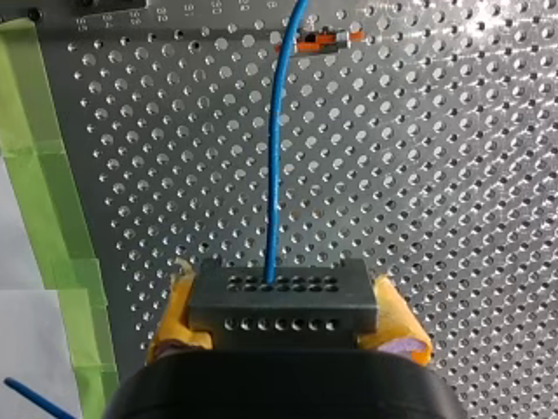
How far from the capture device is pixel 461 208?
0.439 metres

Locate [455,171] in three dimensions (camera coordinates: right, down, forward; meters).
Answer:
(0.143, -0.030, 0.428)

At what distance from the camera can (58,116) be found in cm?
41.0

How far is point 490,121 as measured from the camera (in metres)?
0.418

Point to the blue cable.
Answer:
(276, 157)

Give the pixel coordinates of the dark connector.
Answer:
(283, 297)

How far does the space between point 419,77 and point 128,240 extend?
26.9 cm

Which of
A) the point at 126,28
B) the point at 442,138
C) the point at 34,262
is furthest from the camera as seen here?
the point at 34,262

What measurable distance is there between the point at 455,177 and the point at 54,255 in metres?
0.343

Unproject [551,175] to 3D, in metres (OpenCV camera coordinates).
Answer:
(0.222, -0.028, 0.433)

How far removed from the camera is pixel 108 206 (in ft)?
1.425

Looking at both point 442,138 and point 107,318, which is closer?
point 442,138

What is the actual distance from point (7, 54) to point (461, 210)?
37.5 cm

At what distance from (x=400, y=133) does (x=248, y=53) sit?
0.133 meters

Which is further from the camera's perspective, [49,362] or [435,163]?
[49,362]

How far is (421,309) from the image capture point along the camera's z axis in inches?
18.59

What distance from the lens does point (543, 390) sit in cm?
50.0

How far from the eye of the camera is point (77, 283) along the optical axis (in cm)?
45.7

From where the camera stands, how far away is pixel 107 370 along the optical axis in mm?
487
